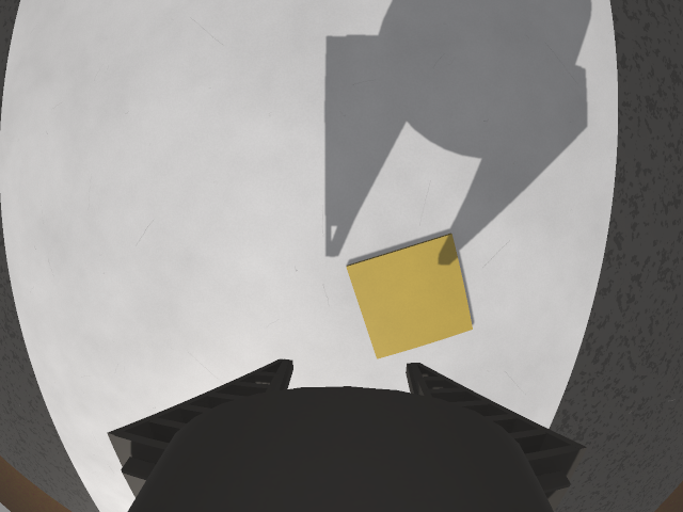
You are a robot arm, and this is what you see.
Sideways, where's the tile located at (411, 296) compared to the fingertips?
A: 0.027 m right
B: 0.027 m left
A
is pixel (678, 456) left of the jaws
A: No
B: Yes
A
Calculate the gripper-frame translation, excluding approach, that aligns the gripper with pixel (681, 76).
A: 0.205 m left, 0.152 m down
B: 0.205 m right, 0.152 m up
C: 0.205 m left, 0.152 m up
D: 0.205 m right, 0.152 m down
B
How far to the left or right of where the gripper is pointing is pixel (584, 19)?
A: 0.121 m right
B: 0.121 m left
A
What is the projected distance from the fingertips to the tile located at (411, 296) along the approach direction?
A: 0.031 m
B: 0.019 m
A
